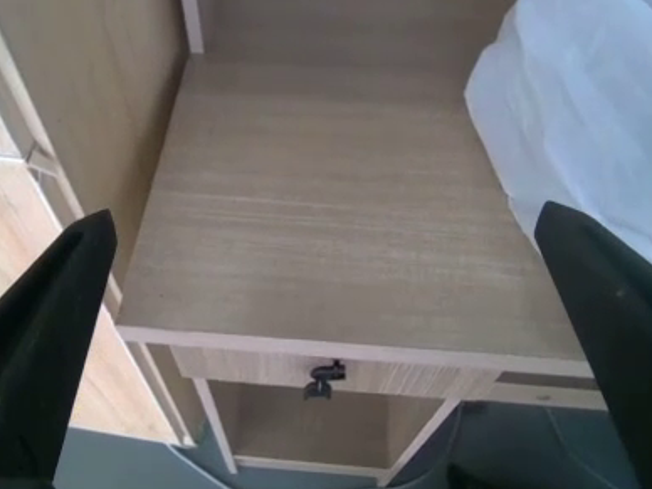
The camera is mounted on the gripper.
1. Quick one: depth of the bag at 624,105 (cm)?
It's roughly 38.0cm from the lens.
2. camera to point 358,436 distance pls
Measure in cm.
Roughly 90.3cm.
3. What distance is there between point 385,234 and the bag at 624,105 (cm)?
Roughly 18.1cm.
4. Is the camera closer to point 397,93 than to point 565,93?
No.
5. Find out if point 651,420 is farther than 6cm from the camera
Yes.
